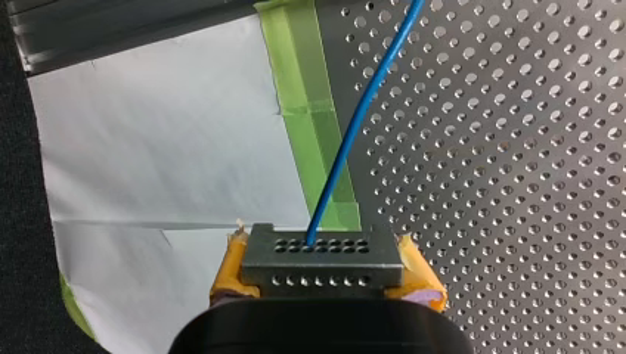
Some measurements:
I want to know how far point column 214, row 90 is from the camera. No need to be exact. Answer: approximately 419 mm
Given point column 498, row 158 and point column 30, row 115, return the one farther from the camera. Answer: point column 30, row 115
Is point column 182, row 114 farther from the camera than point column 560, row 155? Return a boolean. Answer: true
